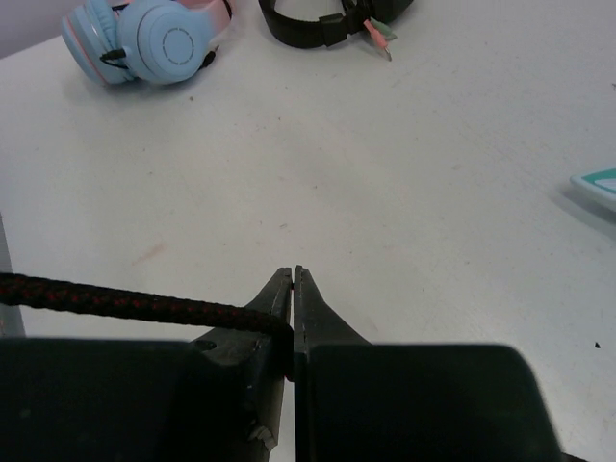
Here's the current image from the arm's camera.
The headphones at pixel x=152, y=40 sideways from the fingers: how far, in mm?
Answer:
143 to the left
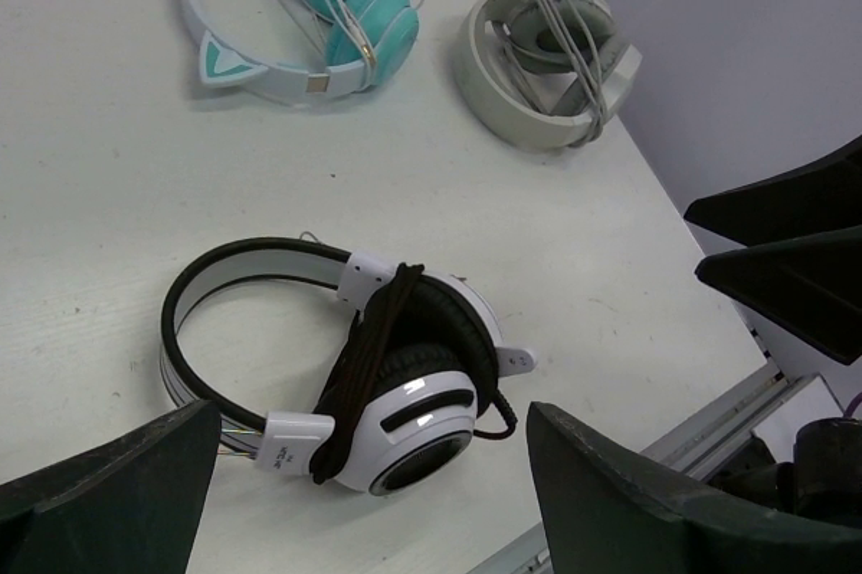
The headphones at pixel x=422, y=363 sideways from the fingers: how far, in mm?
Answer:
21 to the right
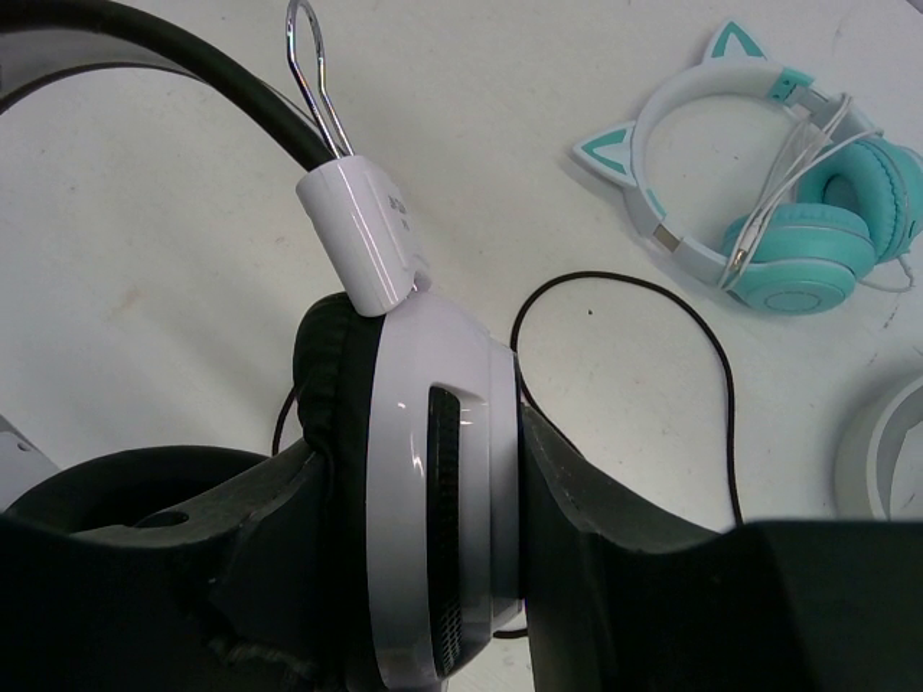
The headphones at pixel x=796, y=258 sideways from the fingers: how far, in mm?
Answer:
211 to the right
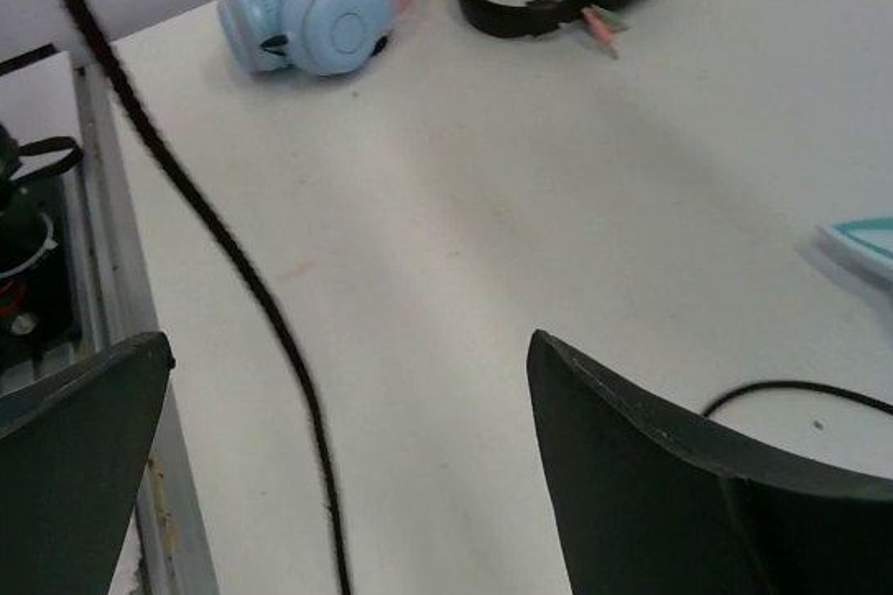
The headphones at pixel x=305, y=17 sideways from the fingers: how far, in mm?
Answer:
52 to the left
